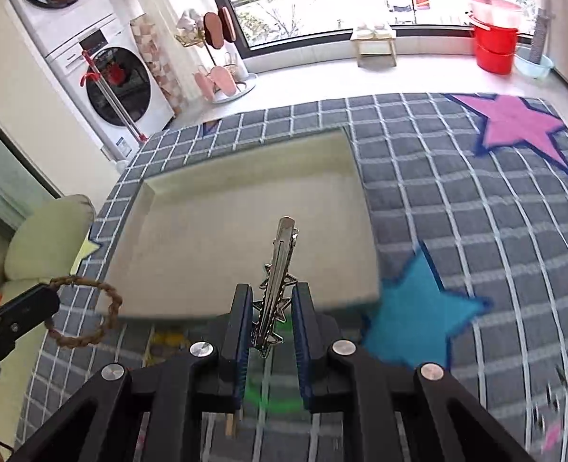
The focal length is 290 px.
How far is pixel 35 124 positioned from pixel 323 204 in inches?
41.14

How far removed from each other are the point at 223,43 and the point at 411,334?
1777mm

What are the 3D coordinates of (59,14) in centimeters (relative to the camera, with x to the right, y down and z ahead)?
(-110.6, -107.1, 80.8)

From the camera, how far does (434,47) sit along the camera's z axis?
1445 millimetres

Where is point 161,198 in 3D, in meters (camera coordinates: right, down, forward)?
(-0.174, -0.045, 0.390)

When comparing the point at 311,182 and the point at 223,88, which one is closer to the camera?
the point at 311,182

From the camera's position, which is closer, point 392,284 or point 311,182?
point 392,284

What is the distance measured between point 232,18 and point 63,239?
1776 mm

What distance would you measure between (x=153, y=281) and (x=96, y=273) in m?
0.123

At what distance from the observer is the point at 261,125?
1.406 ft

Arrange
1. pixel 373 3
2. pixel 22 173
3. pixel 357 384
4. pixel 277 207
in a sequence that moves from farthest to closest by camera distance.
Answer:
pixel 373 3 → pixel 22 173 → pixel 277 207 → pixel 357 384

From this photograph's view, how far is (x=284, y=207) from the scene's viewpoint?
1.031 ft

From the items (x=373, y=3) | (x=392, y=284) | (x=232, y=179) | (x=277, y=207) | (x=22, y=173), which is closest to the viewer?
(x=392, y=284)

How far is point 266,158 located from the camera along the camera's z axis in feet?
1.141

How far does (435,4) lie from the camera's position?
125.8 cm

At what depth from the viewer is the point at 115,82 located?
1.285 metres

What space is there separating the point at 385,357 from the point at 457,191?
18.3cm

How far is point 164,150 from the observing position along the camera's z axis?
0.476 m

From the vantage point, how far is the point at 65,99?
1016 mm

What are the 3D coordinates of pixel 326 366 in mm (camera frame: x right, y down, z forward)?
(11, 33, 65)

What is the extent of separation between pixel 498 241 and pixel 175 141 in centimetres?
50.7

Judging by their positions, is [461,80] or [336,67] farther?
[336,67]

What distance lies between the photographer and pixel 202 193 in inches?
14.45
